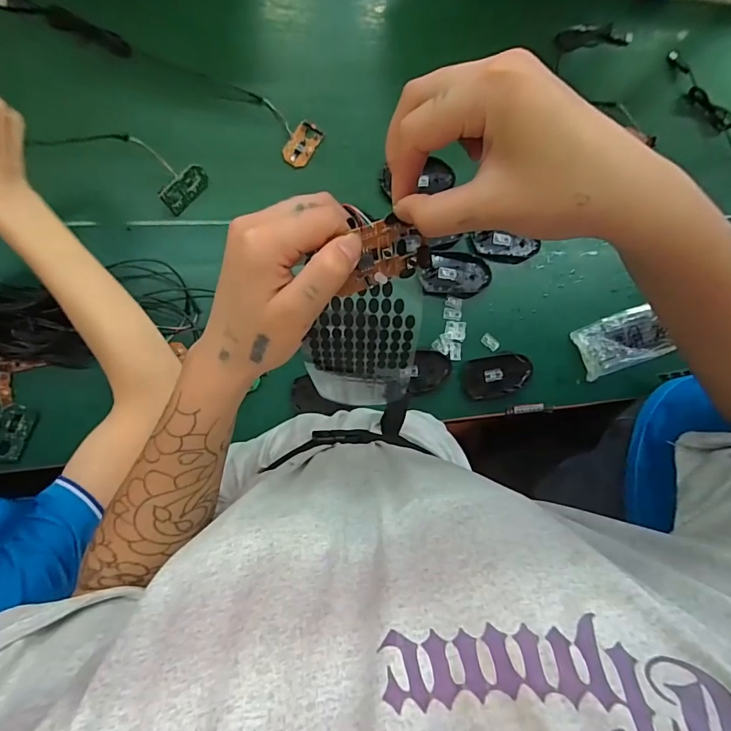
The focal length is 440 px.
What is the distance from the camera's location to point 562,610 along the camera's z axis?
18.5cm

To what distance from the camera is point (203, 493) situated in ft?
1.02

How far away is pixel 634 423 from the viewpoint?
0.69 m

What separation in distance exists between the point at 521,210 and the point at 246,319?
0.480 ft

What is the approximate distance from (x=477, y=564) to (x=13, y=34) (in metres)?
0.82

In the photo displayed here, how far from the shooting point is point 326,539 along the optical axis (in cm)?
23.5

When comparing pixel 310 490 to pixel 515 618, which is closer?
pixel 515 618

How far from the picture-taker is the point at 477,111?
189 millimetres

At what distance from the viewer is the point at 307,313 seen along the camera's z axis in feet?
0.77

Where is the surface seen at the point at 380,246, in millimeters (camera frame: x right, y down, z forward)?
(9, -68, 253)

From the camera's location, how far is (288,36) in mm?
672

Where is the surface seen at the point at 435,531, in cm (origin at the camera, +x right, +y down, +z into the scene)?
(3.6, 8.5, 22.8)

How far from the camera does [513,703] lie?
0.507 feet

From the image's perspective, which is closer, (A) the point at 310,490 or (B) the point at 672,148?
(A) the point at 310,490

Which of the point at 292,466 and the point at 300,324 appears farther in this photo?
the point at 292,466

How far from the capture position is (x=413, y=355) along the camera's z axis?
645 millimetres

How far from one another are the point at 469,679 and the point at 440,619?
0.03 m

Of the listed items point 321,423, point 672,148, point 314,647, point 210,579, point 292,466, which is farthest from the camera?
point 672,148

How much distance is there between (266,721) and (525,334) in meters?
0.64

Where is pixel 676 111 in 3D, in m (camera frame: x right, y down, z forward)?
(0.602, -0.491, 0.858)

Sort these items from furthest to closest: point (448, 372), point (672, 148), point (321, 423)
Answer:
point (672, 148), point (448, 372), point (321, 423)

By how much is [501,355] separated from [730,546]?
46.8 cm

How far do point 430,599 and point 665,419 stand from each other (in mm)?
601
